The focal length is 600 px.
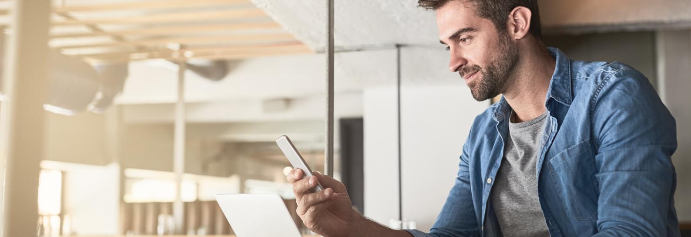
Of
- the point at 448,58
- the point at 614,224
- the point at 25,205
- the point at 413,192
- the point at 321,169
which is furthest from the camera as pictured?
the point at 321,169

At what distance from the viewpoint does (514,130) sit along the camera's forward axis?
4.79 feet

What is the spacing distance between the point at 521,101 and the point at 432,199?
2.37 meters

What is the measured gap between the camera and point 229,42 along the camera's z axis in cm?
429

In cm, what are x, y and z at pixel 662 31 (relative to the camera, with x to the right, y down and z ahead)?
(249, -68, 460)

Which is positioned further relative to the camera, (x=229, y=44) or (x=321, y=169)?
(x=321, y=169)

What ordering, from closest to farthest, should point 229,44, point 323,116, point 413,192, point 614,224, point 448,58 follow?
point 614,224
point 448,58
point 413,192
point 229,44
point 323,116

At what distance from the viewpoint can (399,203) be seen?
3475 millimetres

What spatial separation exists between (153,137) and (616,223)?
9891 mm

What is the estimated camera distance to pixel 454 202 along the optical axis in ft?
5.08

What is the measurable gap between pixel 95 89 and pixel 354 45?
103 inches

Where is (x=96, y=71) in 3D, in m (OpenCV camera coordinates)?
(-1.87, -0.35, 4.62)

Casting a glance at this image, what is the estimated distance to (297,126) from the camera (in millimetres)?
8674

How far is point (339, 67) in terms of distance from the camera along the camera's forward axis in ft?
10.4

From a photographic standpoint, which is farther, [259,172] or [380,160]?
[259,172]

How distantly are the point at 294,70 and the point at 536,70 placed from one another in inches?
195

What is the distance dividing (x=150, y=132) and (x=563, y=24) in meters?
8.62

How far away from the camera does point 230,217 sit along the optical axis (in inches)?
39.3

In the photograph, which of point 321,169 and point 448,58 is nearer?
point 448,58

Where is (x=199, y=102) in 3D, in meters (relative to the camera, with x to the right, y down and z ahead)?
(-1.94, -0.21, 8.12)

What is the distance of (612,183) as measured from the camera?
1.08 meters

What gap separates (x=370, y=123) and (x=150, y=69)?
12.9ft

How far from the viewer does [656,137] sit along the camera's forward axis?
3.59ft
